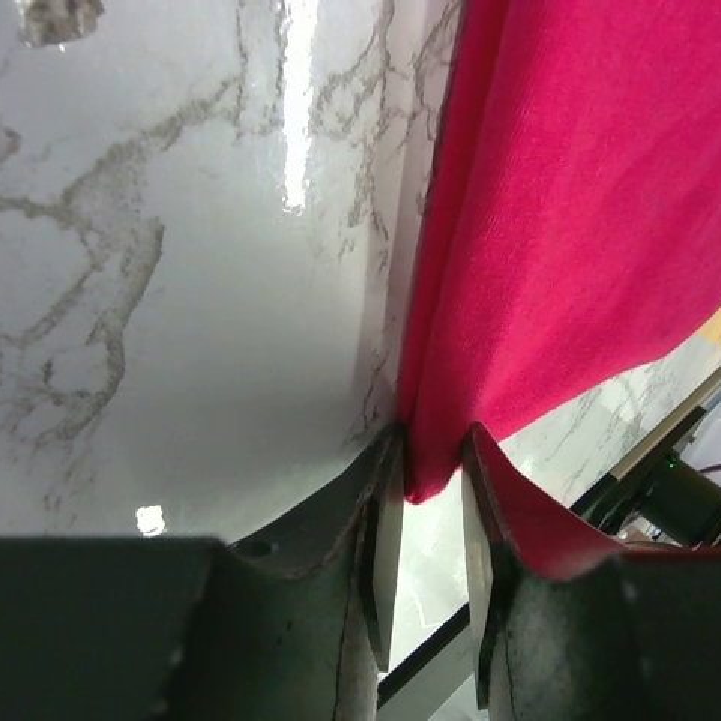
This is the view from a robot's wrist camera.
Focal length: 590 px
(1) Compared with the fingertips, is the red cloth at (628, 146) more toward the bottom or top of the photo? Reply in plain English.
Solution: The red cloth at (628, 146) is closer to the top edge than the fingertips.
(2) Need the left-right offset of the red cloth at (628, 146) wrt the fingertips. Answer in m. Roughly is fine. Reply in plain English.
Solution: Seen from the wrist camera, the red cloth at (628, 146) is offset from the fingertips by 0.05 m right.
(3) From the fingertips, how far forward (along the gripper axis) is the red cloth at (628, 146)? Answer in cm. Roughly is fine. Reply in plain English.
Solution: Ignoring sideways offset, the red cloth at (628, 146) is ahead of the fingertips along the tool axis by 4 cm.
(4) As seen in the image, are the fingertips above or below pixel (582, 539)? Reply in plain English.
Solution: In the image, the fingertips are above pixel (582, 539).
